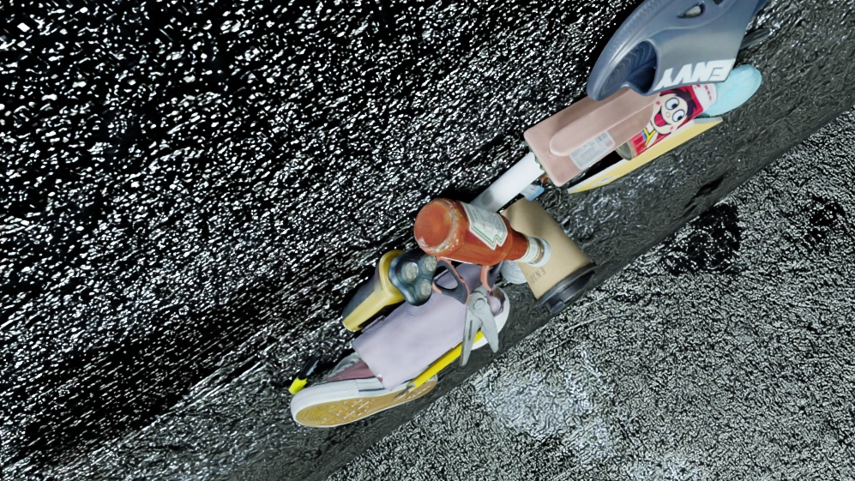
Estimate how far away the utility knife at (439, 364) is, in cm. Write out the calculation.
Edges: (406, 390), (481, 333)
Actual size parallel to the image plane ≈ 13.3 cm
Apparent size = √((481 − 406)² + (390 − 333)²) = 94 px
Focal length ≈ 790 px
Depth = focal length × actual size / apparent size = 790 × 13.3 / 94 = 111.8 cm
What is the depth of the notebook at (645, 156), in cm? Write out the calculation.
Edges: (573, 193), (715, 117)
Actual size parallel to the image plane ≈ 23.1 cm
Apparent size = √((715 − 573)² + (193 − 117)²) = 161 px
Depth = focal length × actual size / apparent size = 790 × 23.1 / 161 = 113.3 cm
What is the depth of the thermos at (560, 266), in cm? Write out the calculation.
Edges: (501, 211), (578, 295)
Actual size parallel to the image plane ≈ 14.6 cm
Apparent size = √((578 − 501)² + (295 − 211)²) = 114 px
Depth = focal length × actual size / apparent size = 790 × 14.6 / 114 = 101.2 cm
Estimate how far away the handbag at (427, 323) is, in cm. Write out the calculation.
Edges: (355, 354), (479, 268)
Actual size parallel to the image plane ≈ 20.4 cm
Apparent size = √((479 − 355)² + (354 − 268)²) = 151 px
Depth = focal length × actual size / apparent size = 790 × 20.4 / 151 = 106.7 cm
